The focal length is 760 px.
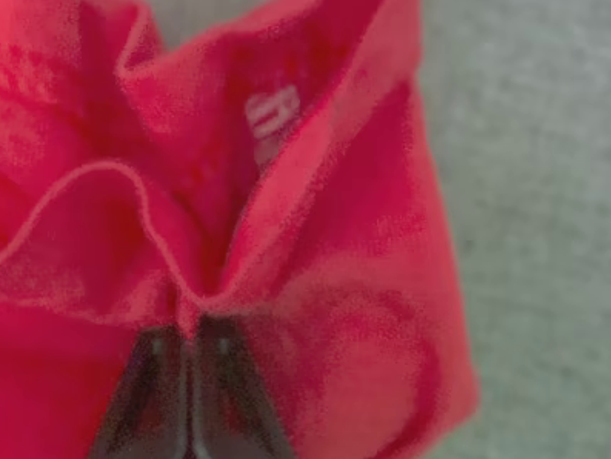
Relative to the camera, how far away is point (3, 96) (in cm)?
8.9

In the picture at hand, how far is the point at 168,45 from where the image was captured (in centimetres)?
9.3

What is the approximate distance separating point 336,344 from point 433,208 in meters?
0.02

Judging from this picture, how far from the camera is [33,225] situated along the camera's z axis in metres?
0.09

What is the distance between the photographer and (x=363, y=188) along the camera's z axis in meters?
0.10

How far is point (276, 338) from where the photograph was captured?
0.317 feet

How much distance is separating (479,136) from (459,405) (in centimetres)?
3.5

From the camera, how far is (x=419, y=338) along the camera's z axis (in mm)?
100

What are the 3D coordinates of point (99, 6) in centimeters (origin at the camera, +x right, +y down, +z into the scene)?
(-2.5, -2.7, 9.0)

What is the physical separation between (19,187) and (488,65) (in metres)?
0.06

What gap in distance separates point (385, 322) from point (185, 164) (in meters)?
0.03

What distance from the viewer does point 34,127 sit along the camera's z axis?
0.09 meters

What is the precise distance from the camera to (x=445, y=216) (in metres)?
0.10

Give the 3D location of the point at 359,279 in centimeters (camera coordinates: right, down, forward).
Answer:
(0.7, 0.6, 9.7)

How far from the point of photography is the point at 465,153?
0.10m

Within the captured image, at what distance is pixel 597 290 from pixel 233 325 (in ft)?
0.16

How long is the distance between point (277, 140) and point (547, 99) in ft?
0.11

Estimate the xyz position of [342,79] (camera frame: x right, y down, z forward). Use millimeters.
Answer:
(4, -17, 91)
